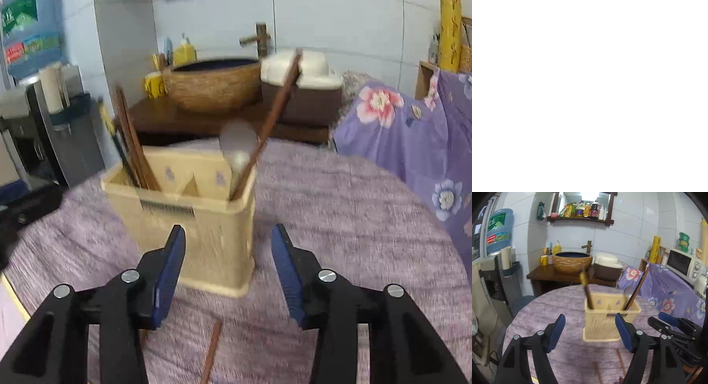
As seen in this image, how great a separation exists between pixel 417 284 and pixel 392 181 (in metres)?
0.224

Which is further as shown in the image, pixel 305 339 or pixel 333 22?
pixel 333 22

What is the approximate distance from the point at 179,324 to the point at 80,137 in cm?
94.1

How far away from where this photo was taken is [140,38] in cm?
86.6

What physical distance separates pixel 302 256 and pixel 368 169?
0.433 metres

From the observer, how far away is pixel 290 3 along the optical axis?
29.87 inches

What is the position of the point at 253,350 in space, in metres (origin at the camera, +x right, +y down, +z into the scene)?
(0.020, 0.173, 0.219)

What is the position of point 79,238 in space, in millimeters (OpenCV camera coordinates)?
(-274, 88, 352)

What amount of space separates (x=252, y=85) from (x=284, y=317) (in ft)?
2.198

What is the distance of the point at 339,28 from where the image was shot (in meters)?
0.774

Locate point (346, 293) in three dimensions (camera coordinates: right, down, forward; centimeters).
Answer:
(3.9, 3.7, 7.3)

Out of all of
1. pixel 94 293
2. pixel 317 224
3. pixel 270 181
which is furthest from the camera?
pixel 270 181

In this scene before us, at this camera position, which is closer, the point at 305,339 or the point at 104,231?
the point at 305,339

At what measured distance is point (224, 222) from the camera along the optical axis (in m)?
0.187

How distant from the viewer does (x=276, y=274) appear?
29.5 centimetres

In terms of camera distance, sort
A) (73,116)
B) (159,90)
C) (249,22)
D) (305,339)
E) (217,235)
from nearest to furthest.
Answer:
1. (217,235)
2. (305,339)
3. (73,116)
4. (249,22)
5. (159,90)

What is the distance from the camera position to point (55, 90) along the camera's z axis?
598 mm

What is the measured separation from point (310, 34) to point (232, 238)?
99.9 centimetres

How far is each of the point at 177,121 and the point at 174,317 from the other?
621 mm

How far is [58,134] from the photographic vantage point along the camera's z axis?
72.8cm

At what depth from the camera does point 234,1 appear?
802mm

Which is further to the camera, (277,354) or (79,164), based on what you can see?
(79,164)

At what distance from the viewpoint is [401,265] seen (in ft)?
0.887
